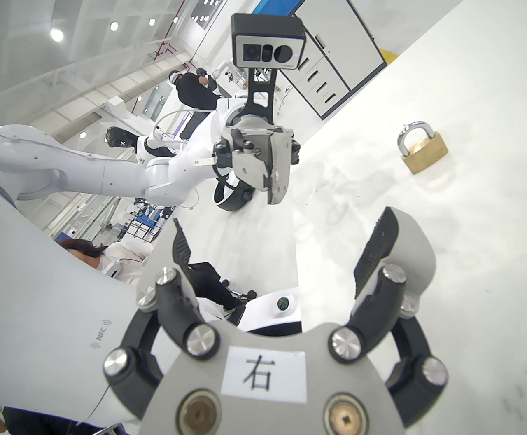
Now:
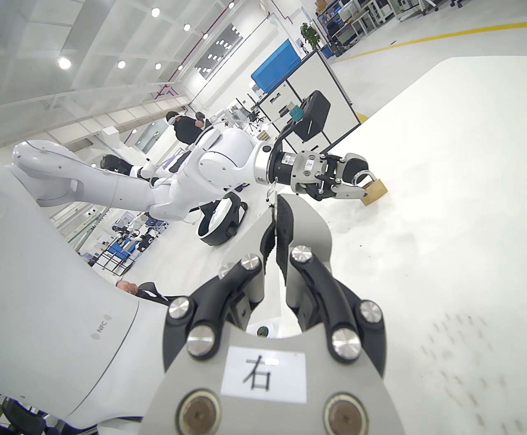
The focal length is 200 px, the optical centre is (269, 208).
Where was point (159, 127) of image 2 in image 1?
[164, 91]
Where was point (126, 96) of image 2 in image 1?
[125, 60]
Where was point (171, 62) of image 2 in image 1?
[165, 15]
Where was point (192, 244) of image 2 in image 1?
[211, 210]
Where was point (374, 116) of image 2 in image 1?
[420, 43]
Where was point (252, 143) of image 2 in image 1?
moved
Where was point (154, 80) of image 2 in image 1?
[150, 38]
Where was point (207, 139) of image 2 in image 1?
moved
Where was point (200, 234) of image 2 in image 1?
[216, 200]
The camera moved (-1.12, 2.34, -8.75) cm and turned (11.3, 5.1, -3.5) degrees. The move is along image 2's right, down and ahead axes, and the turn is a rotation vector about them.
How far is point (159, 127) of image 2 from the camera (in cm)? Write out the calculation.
In image 1: (164, 91)
Lens distortion: too large to triangulate
Depth ≈ 527.6 cm
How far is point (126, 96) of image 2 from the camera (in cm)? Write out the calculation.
In image 1: (125, 60)
Lens distortion: too large to triangulate
Depth ≈ 453.4 cm
